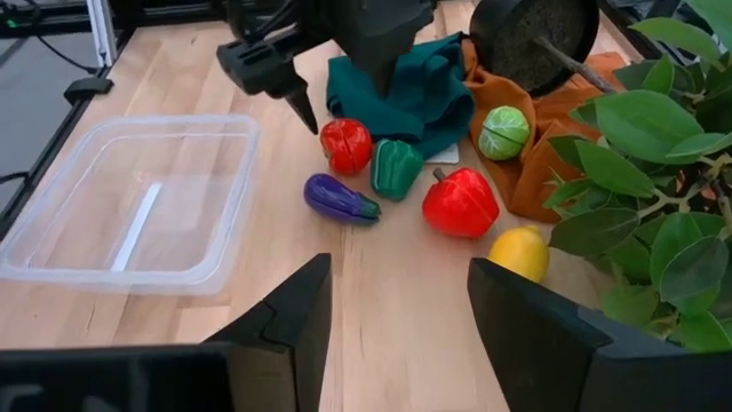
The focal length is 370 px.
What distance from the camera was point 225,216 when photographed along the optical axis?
0.279 meters

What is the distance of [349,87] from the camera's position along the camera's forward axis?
433 mm

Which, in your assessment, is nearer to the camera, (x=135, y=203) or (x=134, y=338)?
(x=134, y=338)

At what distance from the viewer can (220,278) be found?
0.288 meters

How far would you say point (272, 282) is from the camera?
31.8 centimetres

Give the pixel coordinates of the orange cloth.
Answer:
(549, 160)

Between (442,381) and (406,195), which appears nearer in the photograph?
(442,381)

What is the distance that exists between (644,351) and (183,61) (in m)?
0.618

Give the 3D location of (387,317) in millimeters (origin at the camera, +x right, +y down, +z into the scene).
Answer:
(19, 84, 294)

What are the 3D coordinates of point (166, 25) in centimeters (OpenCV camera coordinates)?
(-32.3, -30.5, 60.9)

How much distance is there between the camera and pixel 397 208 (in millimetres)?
355

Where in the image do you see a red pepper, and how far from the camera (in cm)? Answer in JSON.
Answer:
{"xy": [460, 203], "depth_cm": 30.4}

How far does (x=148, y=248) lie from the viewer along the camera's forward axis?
34.5cm

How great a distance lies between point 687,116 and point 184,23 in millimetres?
679

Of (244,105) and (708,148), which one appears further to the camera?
(244,105)

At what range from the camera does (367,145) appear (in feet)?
1.192

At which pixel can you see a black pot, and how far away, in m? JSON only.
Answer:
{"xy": [538, 29], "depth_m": 0.397}

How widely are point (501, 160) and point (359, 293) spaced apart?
196 mm

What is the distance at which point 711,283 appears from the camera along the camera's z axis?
0.531 ft

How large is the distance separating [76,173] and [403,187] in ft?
0.955
